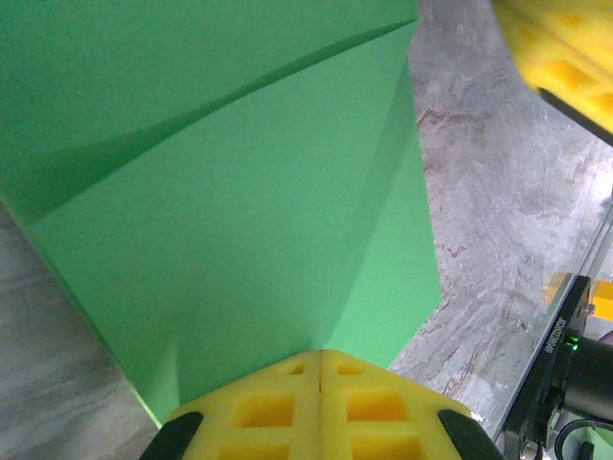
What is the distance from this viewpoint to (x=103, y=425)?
6.1cm

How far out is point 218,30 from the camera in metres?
0.063

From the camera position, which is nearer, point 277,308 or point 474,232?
point 277,308

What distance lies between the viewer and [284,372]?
0.080 metres

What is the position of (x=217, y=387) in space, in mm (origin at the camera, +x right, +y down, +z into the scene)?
(-18, 31, 73)

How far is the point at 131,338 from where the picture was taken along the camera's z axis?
60 mm

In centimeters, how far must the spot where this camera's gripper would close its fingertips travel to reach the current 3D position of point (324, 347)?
0.6

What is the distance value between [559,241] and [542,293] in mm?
45

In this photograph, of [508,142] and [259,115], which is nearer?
[259,115]

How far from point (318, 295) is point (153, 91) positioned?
56 millimetres

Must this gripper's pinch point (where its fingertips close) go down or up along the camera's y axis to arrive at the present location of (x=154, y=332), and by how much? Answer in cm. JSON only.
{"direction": "up", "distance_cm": 1.8}

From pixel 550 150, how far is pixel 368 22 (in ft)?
0.608

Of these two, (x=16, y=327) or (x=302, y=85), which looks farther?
(x=302, y=85)

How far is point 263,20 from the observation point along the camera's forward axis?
6.8 centimetres

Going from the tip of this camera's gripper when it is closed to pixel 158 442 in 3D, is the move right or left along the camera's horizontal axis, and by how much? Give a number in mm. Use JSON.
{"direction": "left", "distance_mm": 24}

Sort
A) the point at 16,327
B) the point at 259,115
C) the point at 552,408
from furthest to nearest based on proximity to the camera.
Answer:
the point at 552,408 → the point at 259,115 → the point at 16,327

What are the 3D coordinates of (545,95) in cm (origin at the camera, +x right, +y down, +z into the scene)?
(6.0, -3.4, 9.5)

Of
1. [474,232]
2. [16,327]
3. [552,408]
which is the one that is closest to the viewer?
[16,327]

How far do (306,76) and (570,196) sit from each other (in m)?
0.284

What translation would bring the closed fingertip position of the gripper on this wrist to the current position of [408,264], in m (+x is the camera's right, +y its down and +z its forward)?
(0.029, -0.024, 0.026)

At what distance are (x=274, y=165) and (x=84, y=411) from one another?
53mm

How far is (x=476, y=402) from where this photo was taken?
0.647ft

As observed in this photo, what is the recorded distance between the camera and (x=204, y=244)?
0.221 feet

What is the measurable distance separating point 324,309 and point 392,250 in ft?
0.100

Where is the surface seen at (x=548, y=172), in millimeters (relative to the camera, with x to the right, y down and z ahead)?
(145, -35, 228)

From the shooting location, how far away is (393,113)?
10.2 centimetres

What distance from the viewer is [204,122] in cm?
6.3
